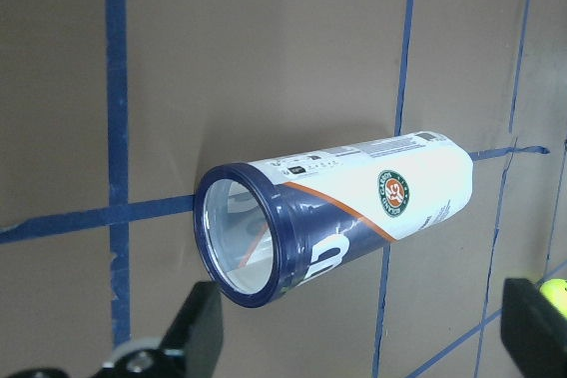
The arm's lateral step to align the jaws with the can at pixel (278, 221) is 3.7 centimeters to the left.
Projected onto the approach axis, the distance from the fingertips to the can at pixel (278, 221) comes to 6.9 centimeters.
